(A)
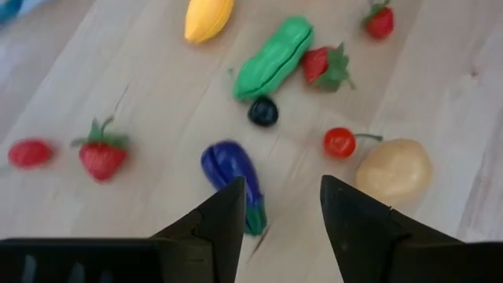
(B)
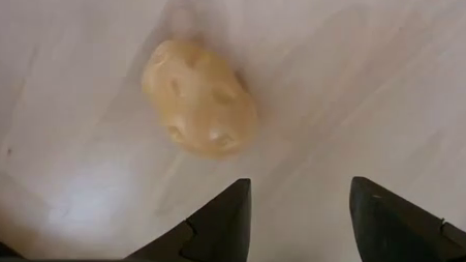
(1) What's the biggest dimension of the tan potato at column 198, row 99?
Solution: About 58mm.
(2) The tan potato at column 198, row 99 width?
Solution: About 40mm.
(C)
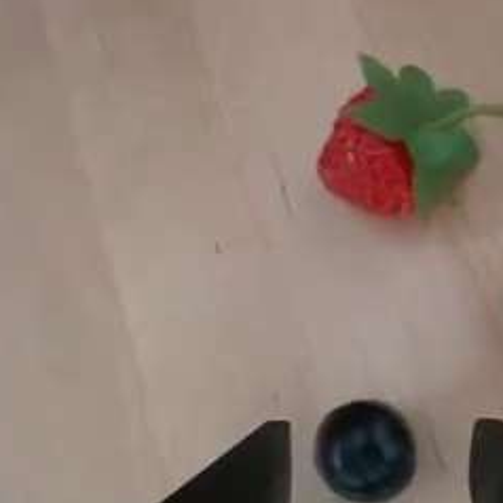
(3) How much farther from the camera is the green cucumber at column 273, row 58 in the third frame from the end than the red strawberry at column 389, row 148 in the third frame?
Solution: 46mm.
